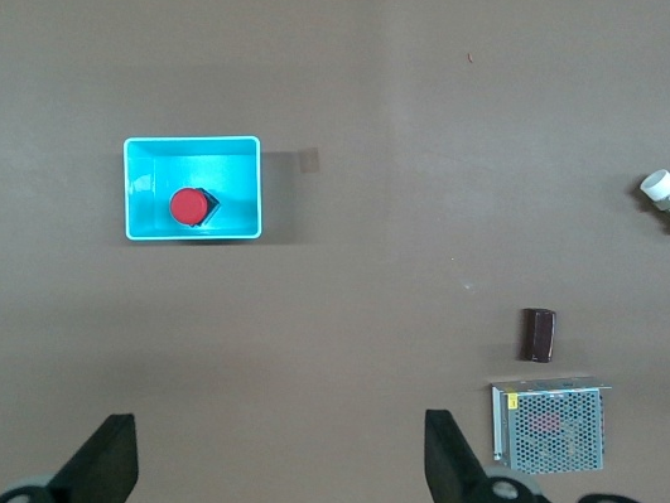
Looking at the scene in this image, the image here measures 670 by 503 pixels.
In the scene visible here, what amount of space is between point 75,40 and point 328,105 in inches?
12.30

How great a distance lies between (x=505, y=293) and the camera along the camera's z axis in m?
0.608

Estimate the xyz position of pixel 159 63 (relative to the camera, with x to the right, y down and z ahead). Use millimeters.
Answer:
(-210, -225, 568)

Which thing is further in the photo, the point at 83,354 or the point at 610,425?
the point at 610,425

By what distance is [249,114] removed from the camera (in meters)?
0.578

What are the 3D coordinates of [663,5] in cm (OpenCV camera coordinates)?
(39.7, -29.8, 59.8)

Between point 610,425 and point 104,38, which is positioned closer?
point 104,38

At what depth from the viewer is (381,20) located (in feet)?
1.902

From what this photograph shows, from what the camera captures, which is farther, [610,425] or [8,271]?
[610,425]

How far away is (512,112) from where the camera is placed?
0.595 m

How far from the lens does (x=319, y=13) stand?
57.5cm

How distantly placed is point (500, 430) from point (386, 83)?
44.0cm

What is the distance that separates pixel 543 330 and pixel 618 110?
28.5cm

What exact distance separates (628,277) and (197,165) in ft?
1.789

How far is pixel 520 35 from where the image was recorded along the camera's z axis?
59.0cm

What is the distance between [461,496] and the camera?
116 millimetres

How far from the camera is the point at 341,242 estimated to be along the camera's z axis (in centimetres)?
59.3

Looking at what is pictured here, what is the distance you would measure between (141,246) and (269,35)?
11.63 inches

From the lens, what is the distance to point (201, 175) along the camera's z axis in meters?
0.578

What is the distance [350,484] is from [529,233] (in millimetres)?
379

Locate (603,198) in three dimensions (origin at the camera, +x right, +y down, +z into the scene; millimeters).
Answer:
(329, -65, 608)
